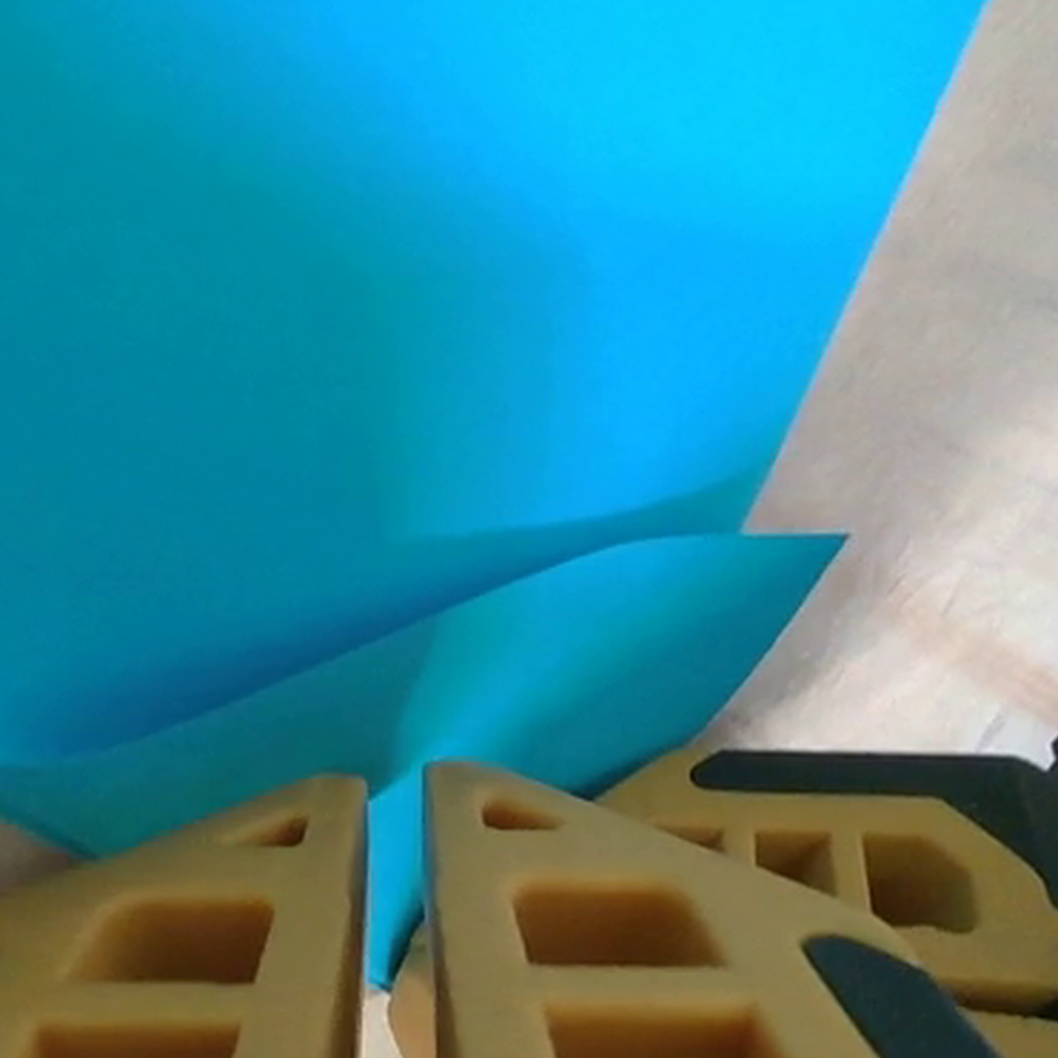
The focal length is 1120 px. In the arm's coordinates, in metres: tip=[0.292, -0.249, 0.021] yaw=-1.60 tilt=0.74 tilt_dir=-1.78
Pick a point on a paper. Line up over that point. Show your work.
Paper: pixel (372, 141)
Spot straight below the gripper: (337, 766)
Gap right in the image ≈ -0.002 m
Gap up in the image ≈ 0.058 m
Image right, in the arm's axes = (cos(yaw), sin(yaw)) = (cos(-1.60), sin(-1.60)) = (-0.029, -1.000)
Image up, in the arm's axes = (-sin(yaw), cos(yaw)) = (1.000, -0.029)
Move = gap right * image right + gap up * image up = -0.002 * (-0.029, -1.000) + 0.058 * (1.000, -0.029) = (0.058, 0.000) m
Goal = tip + move = (0.292, -0.249) + (0.058, 0.000) = (0.350, -0.249) m
Distance to move = sqrt(0.058^2 + 0.000^2) = 0.058 m
Lined up already (within 0.02 m)? 0.058 >= 0.02, so no
